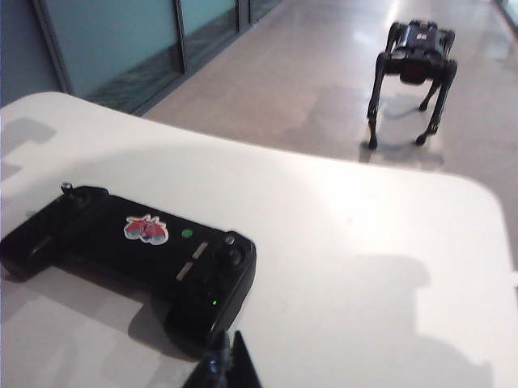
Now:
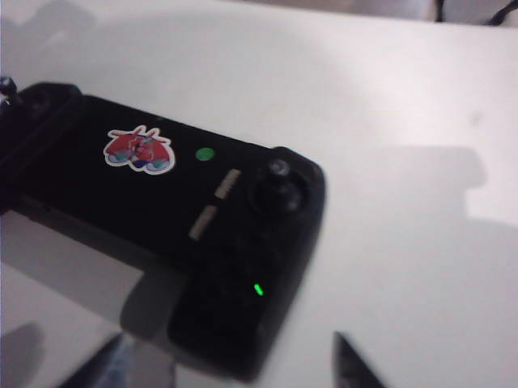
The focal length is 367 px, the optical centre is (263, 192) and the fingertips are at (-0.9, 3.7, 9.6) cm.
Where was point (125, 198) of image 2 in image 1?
[137, 257]
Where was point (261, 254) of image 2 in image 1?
[218, 286]
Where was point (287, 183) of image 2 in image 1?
[234, 250]
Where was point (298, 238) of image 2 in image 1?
[238, 279]
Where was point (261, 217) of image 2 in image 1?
[219, 267]
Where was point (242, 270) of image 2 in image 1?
[207, 293]
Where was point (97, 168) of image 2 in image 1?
[119, 240]
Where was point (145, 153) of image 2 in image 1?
[150, 232]
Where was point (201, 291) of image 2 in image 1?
[184, 304]
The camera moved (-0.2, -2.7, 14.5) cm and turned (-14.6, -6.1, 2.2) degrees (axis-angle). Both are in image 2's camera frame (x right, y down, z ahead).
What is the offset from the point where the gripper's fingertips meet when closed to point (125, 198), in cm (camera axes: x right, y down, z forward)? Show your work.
Match in image 1: (137, 257)
Lens distortion: small
With the camera's turn undone = (137, 257) rotated by (14.6, 6.1, -2.2) degrees = (182, 166)
Shift in x = 182 - 125 = 57 px
Pixels from centre = 182 - 263 = -81 px
Depth = (focal length * move right - pixels from centre * move ahead) / shift = (367 * (-0.2) - (-81) * 14.5) / 57 = (-73.4 - (-1174.5)) / 57 = 1101.1 / 57 = 19.3 cm
Right of the camera = (x - centre x) * depth / focal length = (125 - 263) * 19.3 / 367 = -7.3 cm
Down from the camera = (y - centre y) * depth / focal length = (198 - 192) * 19.3 / 367 = 0.3 cm
Offset = (right, down, depth) - fingertips = (-7.3, 0.3, 19.3) - (-0.9, 3.7, 9.6) = (-6.4, -3.4, 9.7) cm
Between the fingers? no
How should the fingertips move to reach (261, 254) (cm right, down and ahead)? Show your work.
Match in image 1: (218, 286)
Lens distortion: small
With the camera's turn undone = (218, 286) rotated by (14.6, 6.1, -2.2) degrees = (260, 191)
Shift in y = 191 - 254 = -63 px
Pixels from centre = 191 - 192 = -1 px
Depth = (focal length * move down - pixels from centre * move ahead) / shift = (367 * (-2.7) - (-1) * 14.5) / (-63) = (-990.9 - (-14.5)) / (-63) = -976.4 / (-63) = 15.5 cm
Right of the camera = (x - centre x) * depth / focal length = (261 - 263) * 15.5 / 367 = -0.1 cm
Down from the camera = (y - centre y) * depth / focal length = (254 - 192) * 15.5 / 367 = 2.6 cm
Offset = (right, down, depth) - fingertips = (-0.1, 2.6, 15.5) - (-0.9, 3.7, 9.6) = (0.8, -1.1, 5.9) cm
Between the fingers? no
